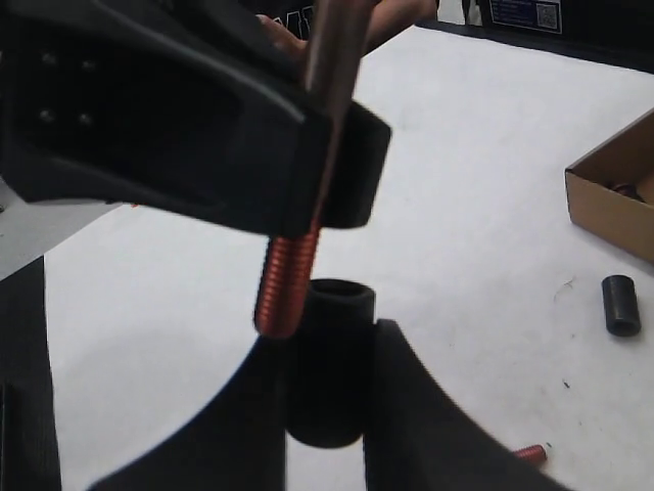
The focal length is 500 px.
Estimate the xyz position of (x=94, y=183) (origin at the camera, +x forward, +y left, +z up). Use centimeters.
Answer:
(9.2, 4.3, 0.7)

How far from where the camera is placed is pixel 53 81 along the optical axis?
9.2 centimetres

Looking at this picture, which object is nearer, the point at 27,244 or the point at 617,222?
the point at 617,222

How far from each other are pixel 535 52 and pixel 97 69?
58.1cm

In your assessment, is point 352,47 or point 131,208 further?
point 131,208

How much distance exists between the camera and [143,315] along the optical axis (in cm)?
48.0

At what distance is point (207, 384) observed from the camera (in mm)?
387

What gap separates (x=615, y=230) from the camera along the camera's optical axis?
1.108 ft

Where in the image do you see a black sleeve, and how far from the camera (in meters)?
[329,380], 0.108 meters

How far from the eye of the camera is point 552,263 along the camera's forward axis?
1.166 ft

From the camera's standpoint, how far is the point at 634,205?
309 mm

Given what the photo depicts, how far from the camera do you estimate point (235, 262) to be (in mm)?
489

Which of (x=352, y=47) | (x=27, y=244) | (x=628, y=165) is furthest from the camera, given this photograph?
(x=27, y=244)

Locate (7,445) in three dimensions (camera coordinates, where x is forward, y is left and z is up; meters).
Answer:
(0.411, 0.264, -0.180)

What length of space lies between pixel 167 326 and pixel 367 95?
37.6 cm

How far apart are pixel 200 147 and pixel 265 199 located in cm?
1.8

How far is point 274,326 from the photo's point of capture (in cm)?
9.7

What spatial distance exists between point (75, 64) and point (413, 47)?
668mm
